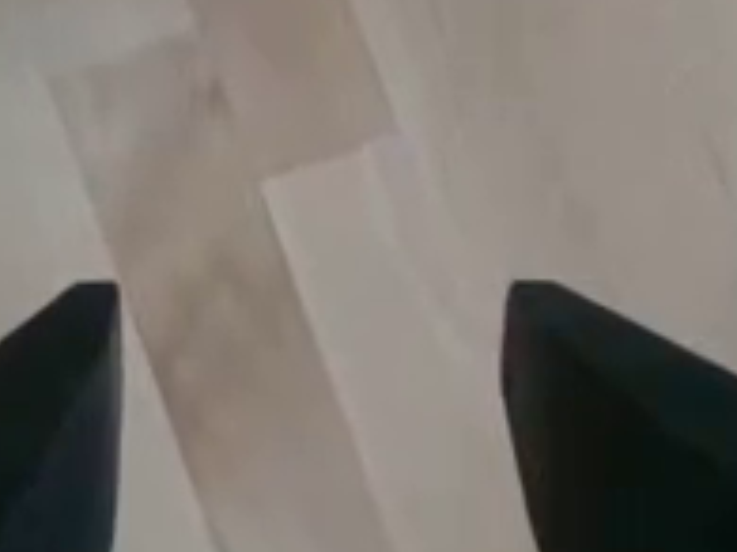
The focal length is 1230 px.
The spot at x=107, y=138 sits thirty-four centimetres from the camera.
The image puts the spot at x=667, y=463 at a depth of eight centimetres.
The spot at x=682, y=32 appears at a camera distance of forty-one centimetres.
